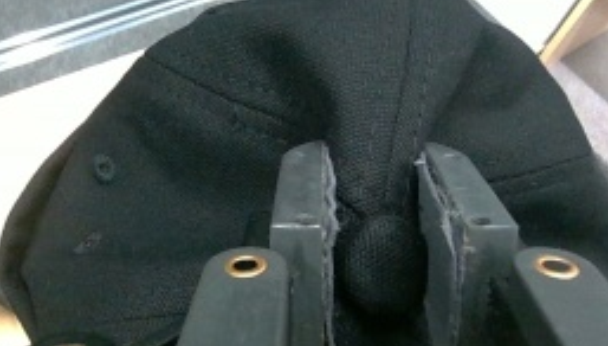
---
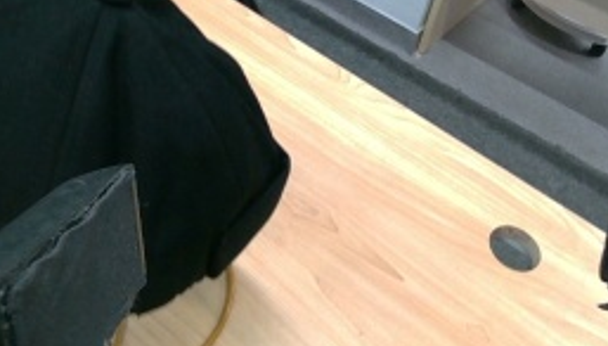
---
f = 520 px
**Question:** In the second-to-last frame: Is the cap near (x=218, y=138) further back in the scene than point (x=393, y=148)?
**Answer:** Yes

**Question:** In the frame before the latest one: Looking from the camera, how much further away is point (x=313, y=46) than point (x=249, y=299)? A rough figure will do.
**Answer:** 56 mm

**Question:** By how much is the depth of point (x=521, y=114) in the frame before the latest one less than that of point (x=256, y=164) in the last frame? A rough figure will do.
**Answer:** 130 mm

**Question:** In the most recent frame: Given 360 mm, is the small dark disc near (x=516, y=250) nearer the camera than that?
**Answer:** No

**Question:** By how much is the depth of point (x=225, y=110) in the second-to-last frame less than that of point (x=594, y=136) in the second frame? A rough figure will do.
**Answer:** 1364 mm

